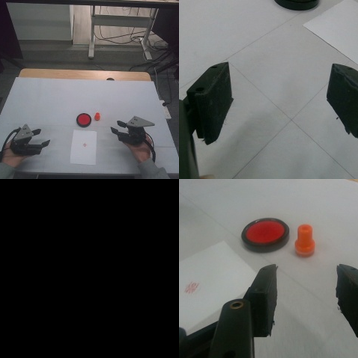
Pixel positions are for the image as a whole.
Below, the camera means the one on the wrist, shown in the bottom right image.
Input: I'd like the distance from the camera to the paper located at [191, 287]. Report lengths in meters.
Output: 0.188 meters.
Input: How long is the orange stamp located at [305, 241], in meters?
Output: 0.041 meters.
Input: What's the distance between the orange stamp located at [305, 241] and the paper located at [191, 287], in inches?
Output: 5.7 inches.
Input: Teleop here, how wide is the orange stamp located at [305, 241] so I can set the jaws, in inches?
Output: 0.9 inches.
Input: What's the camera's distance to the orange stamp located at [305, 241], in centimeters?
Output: 20.0 centimeters.
